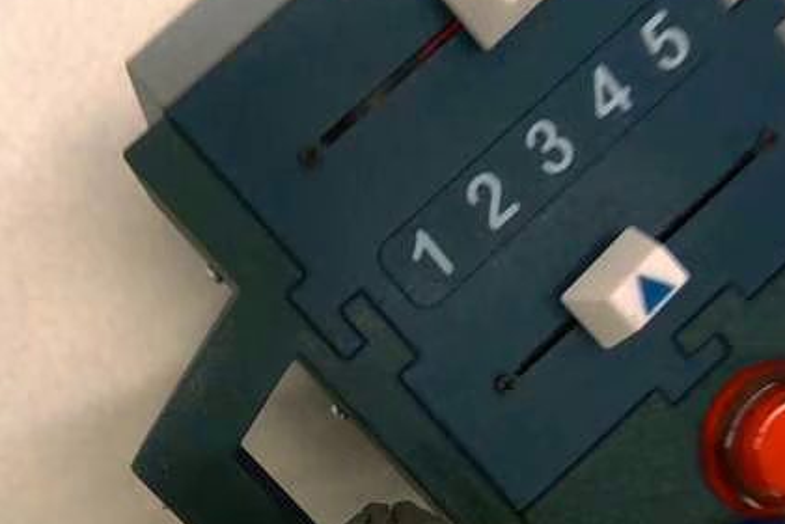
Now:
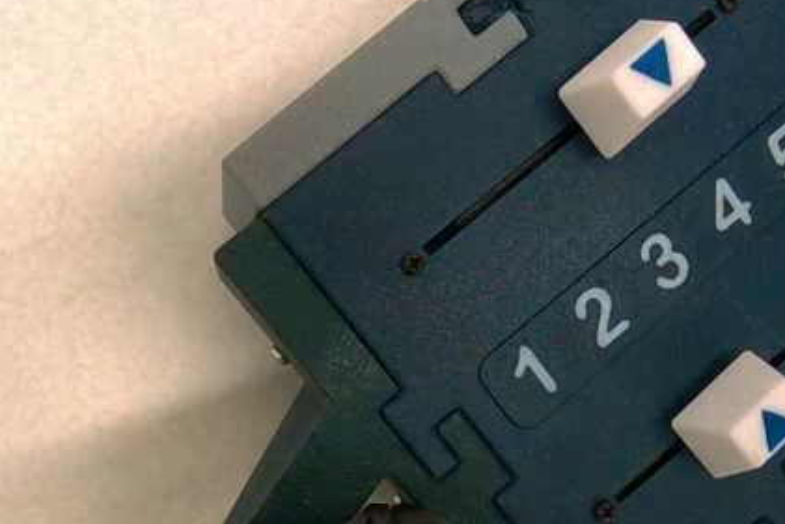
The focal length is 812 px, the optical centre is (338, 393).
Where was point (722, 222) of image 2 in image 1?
[602, 109]
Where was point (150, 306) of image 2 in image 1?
[92, 238]
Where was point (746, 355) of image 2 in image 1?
[629, 230]
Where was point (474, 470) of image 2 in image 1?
[379, 350]
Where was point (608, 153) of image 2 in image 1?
[488, 45]
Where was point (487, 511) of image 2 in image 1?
[394, 389]
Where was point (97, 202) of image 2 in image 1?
[35, 139]
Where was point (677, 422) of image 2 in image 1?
[567, 297]
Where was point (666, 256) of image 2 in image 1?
[551, 142]
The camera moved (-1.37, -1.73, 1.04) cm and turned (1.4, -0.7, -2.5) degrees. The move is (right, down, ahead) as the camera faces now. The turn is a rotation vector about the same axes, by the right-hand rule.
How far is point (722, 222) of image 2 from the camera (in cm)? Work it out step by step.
Match in image 1: (602, 109)
Lens distortion: small
Without the rotation = (602, 109) rotated by (-1.4, 0.7, 2.5) degrees = (623, 142)
Disparity in x = 623 − 722 = -99 px
Pixels from centre = 623 − 338 = 285 px
Depth = (focal length × move right − pixels from centre × move ahead) ÷ disparity = (812 × (-1.37) − 285 × 1.04) ÷ (-99) = (-1112.44 − 296.4) ÷ (-99) = -1408.84 ÷ (-99) = 14.2 cm
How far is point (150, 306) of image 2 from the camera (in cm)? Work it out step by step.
Match in image 1: (92, 238)
Lens distortion: small
Without the rotation = (92, 238) rotated by (-1.4, 0.7, 2.5) degrees = (110, 249)
Disparity in y = 249 − 306 = -57 px
Pixels from centre = 249 − 393 = -144 px
Depth = (focal length × move down − pixels from centre × move ahead) ÷ disparity = (812 × (-1.73) − (-144) × 1.04) ÷ (-57) = (-1404.76 − (-149.76)) ÷ (-57) = -1255 ÷ (-57) = 22.0 cm
